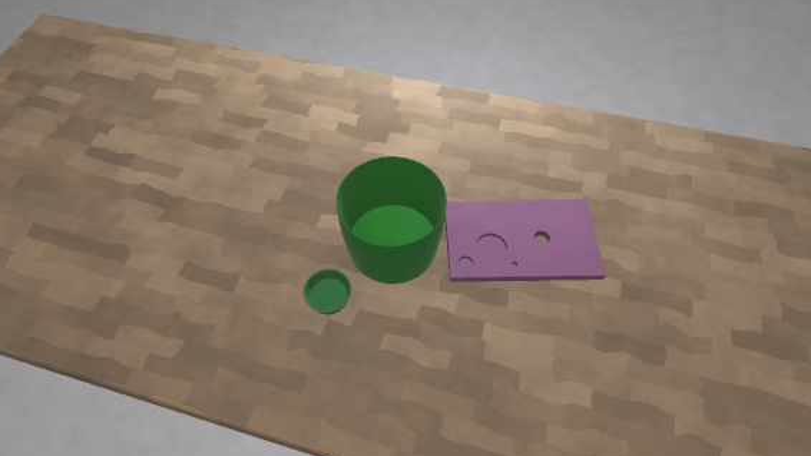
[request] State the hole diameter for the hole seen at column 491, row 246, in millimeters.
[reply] 39
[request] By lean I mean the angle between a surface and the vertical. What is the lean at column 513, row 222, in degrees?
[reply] 90
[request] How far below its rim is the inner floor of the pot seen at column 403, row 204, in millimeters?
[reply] 94
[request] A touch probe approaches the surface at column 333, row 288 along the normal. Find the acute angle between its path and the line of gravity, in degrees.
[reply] 1
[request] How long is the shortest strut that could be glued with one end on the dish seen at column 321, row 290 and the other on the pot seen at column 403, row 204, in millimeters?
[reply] 19
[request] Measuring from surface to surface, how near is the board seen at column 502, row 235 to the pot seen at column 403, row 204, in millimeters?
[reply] 12
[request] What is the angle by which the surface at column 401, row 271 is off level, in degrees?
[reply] 85
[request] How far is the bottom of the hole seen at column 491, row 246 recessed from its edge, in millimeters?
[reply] 7
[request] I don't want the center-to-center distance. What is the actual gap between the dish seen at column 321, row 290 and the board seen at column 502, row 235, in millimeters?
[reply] 122
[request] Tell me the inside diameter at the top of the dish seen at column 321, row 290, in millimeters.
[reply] 54
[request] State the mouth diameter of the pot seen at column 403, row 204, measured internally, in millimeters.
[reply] 125
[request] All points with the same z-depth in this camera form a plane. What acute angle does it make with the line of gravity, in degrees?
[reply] 57
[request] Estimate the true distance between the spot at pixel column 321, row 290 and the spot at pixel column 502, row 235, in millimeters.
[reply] 240
